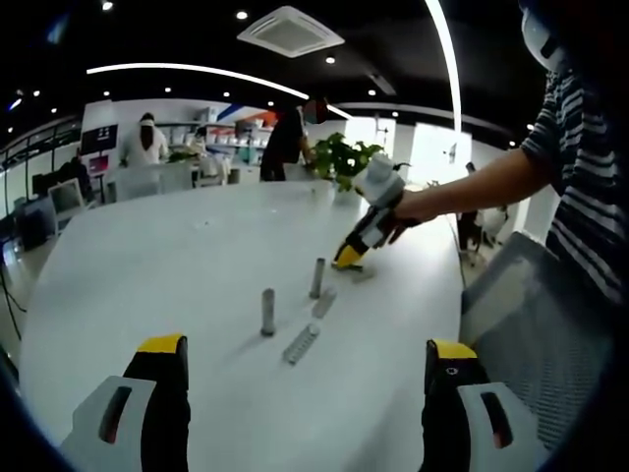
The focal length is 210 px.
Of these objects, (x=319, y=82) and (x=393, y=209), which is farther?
(x=319, y=82)

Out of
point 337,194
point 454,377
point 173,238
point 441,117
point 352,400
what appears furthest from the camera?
point 441,117

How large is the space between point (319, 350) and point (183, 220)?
0.516m

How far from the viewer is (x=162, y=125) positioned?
310.2cm

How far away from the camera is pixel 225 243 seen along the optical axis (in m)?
0.410

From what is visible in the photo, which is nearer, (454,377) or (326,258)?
(454,377)

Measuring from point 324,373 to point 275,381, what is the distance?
48mm

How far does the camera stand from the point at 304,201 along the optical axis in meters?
0.890

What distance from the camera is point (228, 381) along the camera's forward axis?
0.147 m

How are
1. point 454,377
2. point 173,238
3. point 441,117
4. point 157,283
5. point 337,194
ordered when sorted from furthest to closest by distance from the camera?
point 441,117 → point 337,194 → point 173,238 → point 157,283 → point 454,377

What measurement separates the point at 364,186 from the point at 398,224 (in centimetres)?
8.7

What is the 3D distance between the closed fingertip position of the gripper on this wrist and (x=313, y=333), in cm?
11.1

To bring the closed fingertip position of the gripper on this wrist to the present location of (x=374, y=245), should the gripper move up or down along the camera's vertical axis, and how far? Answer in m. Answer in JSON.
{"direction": "up", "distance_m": 0.056}

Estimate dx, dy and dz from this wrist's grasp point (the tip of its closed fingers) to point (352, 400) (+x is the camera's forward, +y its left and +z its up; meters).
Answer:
(0.029, -0.034, -0.082)

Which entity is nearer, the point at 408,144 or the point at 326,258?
the point at 326,258

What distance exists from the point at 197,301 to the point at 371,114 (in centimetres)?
600.0

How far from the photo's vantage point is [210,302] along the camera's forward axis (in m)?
0.242

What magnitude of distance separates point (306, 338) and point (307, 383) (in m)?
0.055

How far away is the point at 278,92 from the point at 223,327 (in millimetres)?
5859

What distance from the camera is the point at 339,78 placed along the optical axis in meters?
3.393

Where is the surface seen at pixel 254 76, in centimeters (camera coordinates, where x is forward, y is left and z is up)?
(337.1, 125.7, 371.7)

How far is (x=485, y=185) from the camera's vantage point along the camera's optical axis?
0.232 meters

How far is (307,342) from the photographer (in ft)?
0.674

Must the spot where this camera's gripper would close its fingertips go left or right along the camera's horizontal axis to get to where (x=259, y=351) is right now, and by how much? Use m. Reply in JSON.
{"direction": "left", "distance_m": 0.055}

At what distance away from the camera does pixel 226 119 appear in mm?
4103

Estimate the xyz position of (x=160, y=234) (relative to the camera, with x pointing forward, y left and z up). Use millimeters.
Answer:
(408, 363, 23)

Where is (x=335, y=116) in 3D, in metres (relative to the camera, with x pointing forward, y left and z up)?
(5.204, -0.722, 3.699)
